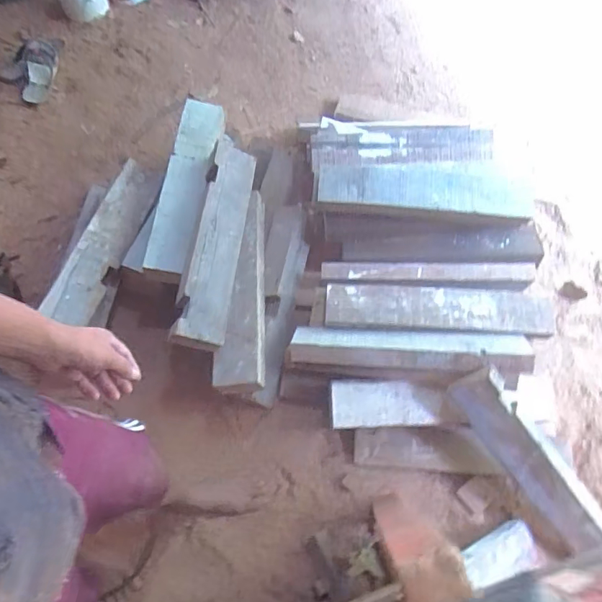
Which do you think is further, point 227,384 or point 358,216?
point 358,216

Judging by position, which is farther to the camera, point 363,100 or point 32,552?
point 363,100

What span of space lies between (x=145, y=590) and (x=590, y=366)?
1.254 m

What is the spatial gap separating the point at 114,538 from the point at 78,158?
1.072 m

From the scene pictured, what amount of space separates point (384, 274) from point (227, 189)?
18.02 inches

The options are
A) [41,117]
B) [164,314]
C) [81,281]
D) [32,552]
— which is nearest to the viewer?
[32,552]

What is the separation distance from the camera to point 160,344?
1.312m

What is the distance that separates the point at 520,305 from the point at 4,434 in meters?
1.082

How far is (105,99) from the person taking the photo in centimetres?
166.8

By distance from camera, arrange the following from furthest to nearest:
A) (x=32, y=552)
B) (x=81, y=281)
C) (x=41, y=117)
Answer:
1. (x=41, y=117)
2. (x=81, y=281)
3. (x=32, y=552)

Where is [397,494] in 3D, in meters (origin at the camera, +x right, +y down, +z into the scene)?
(0.237, 0.474, 1.182)

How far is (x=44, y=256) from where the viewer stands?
1.382 meters

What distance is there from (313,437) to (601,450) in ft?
2.309

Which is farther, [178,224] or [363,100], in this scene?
[363,100]

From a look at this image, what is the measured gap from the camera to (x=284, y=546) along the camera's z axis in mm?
1129

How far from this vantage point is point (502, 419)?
1.040 meters

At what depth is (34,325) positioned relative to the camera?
20.74 inches

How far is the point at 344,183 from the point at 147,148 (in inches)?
27.05

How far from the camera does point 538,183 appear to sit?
1.535 m

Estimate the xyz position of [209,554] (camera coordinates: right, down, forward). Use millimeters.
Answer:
(-215, 596, 1136)

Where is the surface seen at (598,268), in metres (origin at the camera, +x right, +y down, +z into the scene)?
(0.866, -0.095, 1.405)

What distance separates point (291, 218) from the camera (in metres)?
1.349

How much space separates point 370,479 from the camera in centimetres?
115.6
